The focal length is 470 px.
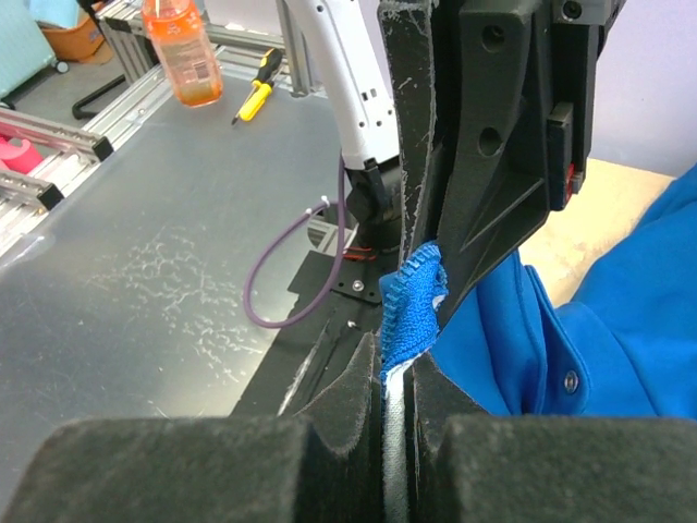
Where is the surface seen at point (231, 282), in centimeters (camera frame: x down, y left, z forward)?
(2.7, 14.4, 61.0)

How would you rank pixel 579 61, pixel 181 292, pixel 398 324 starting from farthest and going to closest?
pixel 181 292, pixel 579 61, pixel 398 324

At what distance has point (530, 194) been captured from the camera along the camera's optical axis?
0.633ft

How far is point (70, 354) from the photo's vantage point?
570 millimetres

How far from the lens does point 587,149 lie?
187mm

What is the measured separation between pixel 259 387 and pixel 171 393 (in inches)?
3.70

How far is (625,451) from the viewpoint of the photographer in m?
0.04

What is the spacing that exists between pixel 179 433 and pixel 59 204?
0.80 metres

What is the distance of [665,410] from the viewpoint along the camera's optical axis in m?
0.43

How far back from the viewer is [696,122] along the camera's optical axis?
0.61 metres

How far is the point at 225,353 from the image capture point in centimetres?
54.9

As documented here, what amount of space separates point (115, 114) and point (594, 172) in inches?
31.55

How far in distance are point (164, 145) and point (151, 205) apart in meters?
0.14

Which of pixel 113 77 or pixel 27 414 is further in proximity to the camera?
pixel 113 77

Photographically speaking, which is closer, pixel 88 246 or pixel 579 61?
pixel 579 61

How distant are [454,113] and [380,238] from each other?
0.41 meters

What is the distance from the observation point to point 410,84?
0.17 m

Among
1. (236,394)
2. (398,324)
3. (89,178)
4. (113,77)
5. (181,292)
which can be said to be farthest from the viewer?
(113,77)

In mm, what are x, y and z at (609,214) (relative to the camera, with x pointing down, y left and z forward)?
(-68, -373, 638)

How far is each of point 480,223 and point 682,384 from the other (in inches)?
15.63

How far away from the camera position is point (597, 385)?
46.9cm

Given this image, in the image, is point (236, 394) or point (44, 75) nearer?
point (236, 394)

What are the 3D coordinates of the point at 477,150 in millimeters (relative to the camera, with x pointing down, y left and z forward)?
(-39, -46, 163)
